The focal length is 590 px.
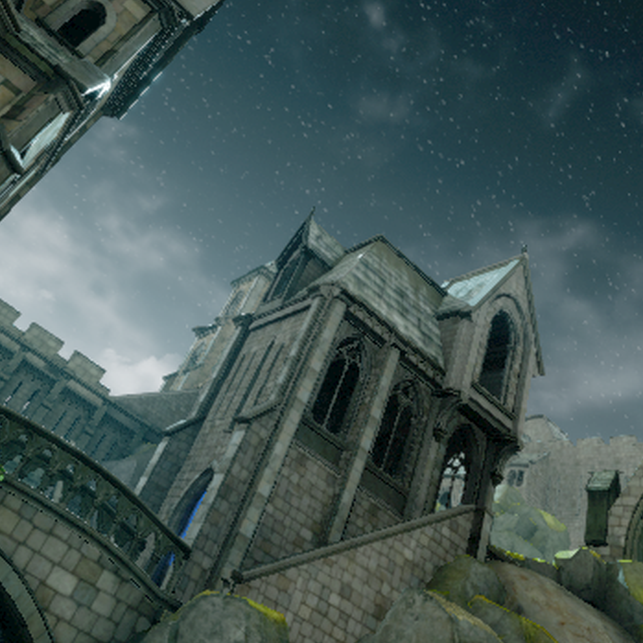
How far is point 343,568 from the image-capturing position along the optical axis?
19409 mm

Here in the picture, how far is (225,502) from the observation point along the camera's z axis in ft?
65.7

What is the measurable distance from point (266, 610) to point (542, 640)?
8649mm

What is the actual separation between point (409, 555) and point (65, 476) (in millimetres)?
11185

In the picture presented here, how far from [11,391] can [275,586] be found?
22.7 meters

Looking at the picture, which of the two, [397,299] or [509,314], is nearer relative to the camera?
[397,299]

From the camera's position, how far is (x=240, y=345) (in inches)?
1147

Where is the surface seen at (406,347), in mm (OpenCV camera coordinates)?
(3495, 869, 25458)

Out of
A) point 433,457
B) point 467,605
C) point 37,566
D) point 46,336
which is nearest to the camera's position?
point 37,566

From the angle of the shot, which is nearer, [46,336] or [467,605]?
[467,605]

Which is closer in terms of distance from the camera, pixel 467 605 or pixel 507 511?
pixel 467 605

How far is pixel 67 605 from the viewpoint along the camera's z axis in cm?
1418

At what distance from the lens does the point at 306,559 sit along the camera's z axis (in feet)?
61.0

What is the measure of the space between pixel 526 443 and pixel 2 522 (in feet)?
196

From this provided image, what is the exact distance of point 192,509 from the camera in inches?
970

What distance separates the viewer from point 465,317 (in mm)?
28265

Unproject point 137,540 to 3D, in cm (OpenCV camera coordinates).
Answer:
(-456, 519, 1545)

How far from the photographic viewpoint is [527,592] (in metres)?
21.2

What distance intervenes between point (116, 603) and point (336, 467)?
32.9 feet

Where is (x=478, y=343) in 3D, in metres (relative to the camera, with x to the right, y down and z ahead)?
(7.06, 0.77, 27.72)

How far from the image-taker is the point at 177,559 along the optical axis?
16.1 metres

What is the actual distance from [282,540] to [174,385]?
2888 cm

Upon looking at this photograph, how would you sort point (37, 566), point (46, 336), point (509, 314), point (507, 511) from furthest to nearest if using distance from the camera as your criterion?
1. point (507, 511)
2. point (46, 336)
3. point (509, 314)
4. point (37, 566)
